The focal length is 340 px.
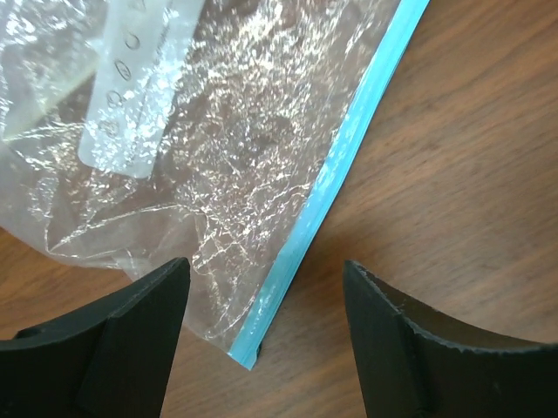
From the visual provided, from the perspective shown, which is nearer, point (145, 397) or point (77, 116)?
point (145, 397)

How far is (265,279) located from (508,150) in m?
0.146

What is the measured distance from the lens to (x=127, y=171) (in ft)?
0.615

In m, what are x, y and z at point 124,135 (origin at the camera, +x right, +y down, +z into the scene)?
(-0.086, -0.041, 0.182)

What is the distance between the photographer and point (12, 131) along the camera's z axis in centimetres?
17.2

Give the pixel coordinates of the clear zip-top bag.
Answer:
(219, 157)

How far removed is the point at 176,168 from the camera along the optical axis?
19.1cm

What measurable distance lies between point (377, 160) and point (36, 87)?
0.178m

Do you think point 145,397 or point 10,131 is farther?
point 10,131

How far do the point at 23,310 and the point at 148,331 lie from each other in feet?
0.630

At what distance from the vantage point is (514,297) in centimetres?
16.9

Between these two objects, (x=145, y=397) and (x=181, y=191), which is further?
(x=181, y=191)

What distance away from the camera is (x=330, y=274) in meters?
0.189

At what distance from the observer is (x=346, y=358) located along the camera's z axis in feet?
0.609

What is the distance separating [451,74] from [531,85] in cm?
3.9

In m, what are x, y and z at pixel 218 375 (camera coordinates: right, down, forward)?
(-0.039, 0.098, 0.201)

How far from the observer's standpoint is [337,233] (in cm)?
18.9

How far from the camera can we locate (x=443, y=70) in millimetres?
180
